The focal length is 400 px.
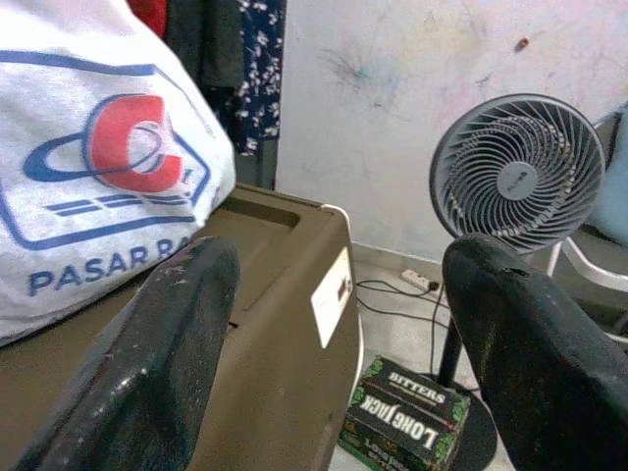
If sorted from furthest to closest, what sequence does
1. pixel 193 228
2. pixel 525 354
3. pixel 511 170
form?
pixel 511 170
pixel 193 228
pixel 525 354

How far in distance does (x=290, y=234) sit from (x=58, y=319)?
0.181 metres

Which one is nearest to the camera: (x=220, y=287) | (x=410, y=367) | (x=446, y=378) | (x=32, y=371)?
(x=220, y=287)

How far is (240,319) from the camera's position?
242 mm

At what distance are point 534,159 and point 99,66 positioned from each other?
621 mm

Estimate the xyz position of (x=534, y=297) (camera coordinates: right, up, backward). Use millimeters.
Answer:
(37, -11, -67)

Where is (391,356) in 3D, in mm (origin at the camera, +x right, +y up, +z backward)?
(217, -354, -1163)

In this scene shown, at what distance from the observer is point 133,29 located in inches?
10.07

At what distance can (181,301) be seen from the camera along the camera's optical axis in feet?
0.220

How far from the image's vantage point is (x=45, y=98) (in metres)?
0.206

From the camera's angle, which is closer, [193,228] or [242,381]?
[242,381]

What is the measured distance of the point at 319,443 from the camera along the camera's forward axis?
0.336 meters

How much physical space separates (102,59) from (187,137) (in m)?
0.096

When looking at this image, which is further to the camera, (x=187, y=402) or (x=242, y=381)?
(x=242, y=381)

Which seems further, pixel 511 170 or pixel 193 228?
pixel 511 170

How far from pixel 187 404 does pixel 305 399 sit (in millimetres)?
256

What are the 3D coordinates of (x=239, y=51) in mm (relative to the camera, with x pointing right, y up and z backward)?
(-163, 391, -844)

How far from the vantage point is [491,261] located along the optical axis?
80 mm

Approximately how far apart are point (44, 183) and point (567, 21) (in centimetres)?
139.1

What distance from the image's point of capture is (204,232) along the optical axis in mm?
363

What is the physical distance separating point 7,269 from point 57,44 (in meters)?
0.119

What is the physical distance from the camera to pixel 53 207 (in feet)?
0.712

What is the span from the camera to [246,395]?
0.754ft
